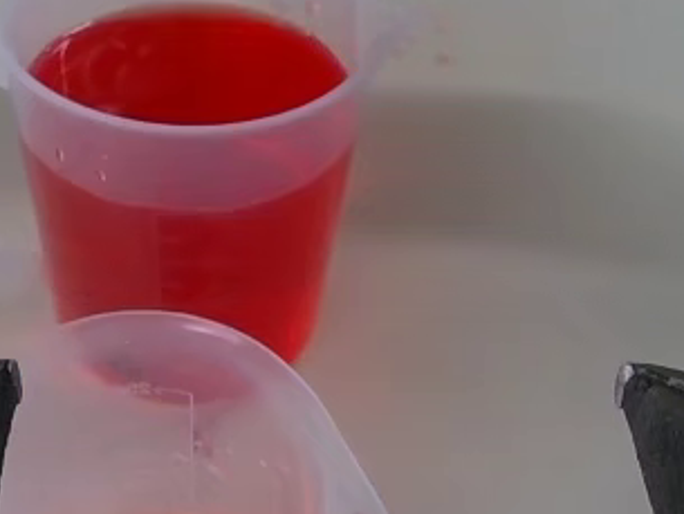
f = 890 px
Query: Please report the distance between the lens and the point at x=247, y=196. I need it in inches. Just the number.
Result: 8.1
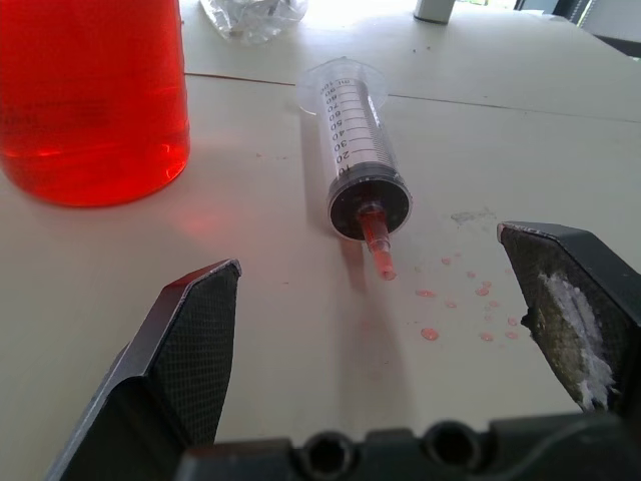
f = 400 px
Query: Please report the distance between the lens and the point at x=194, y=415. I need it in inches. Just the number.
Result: 2.7
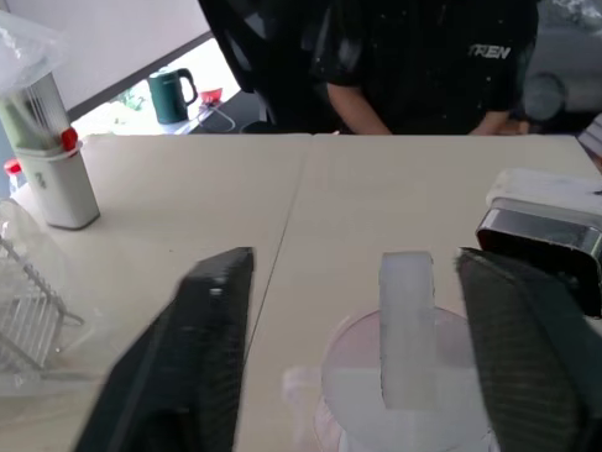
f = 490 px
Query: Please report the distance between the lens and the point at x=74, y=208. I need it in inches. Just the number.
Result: 21.7
